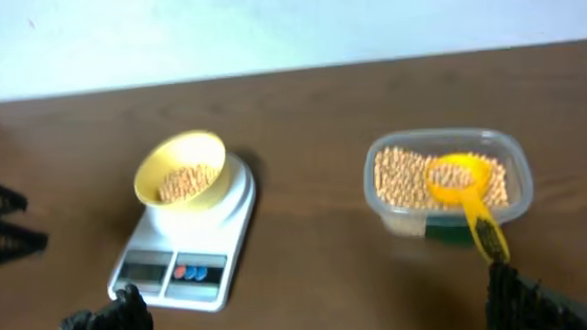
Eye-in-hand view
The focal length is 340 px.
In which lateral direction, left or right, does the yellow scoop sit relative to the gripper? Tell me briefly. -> That's right.
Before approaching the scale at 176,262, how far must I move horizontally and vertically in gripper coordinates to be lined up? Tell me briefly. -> Move 15.6 centimetres left and 18.0 centimetres down.
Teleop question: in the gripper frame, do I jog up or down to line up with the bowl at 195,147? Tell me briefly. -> Move the gripper down.
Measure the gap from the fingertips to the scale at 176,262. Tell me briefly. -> About 35.4 centimetres from the scale.
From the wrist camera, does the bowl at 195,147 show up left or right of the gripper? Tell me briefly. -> For the bowl at 195,147, it's left.
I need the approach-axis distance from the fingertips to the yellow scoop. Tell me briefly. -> 22.0 centimetres or so.
